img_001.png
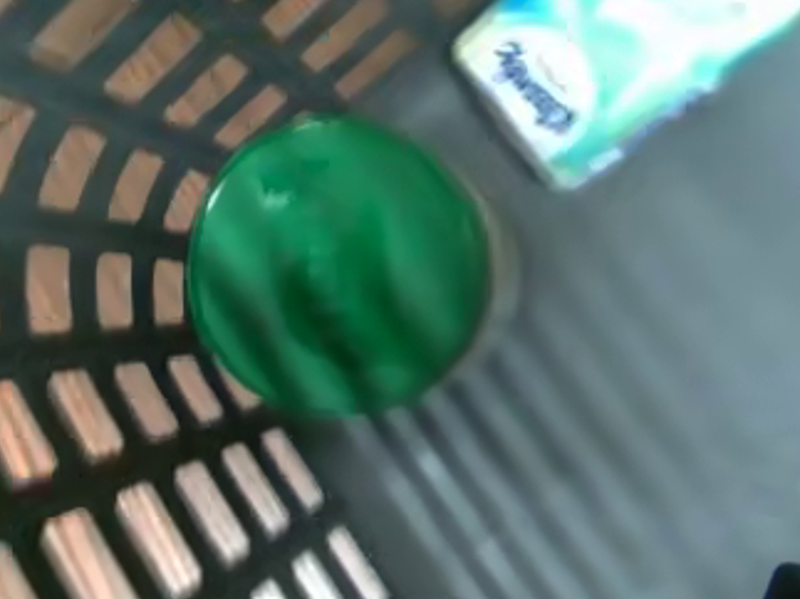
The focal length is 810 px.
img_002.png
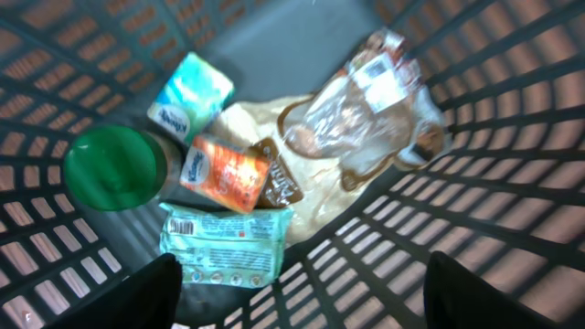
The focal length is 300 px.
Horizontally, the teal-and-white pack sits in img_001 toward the right.
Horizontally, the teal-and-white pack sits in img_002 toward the left.
